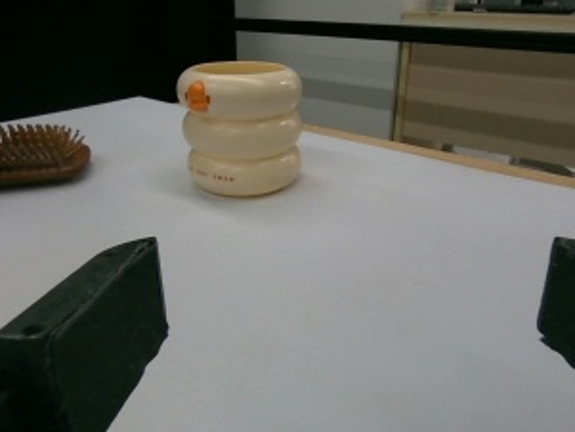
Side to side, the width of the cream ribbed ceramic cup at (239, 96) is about 0.096 meters.
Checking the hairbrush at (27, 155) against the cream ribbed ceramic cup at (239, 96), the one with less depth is the cream ribbed ceramic cup.
